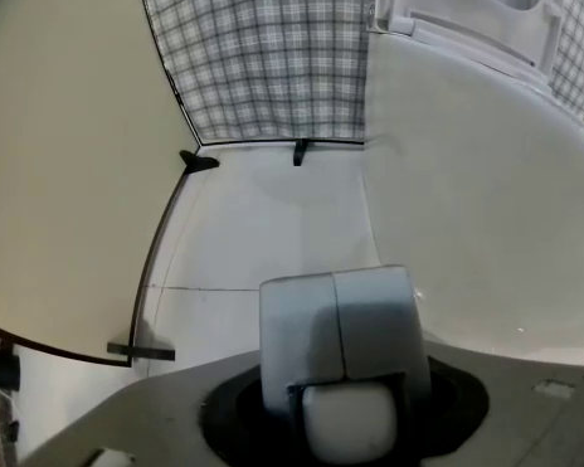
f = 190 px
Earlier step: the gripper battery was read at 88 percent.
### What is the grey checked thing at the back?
A plaid fabric panel.

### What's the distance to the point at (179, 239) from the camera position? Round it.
59 centimetres

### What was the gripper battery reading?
The gripper battery was at 88 percent.

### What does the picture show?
A close view past a grey and black gripper of a white tiled floor, with a plain beige panel on the left, a plaid fabric panel behind and a large smooth white object on the right.

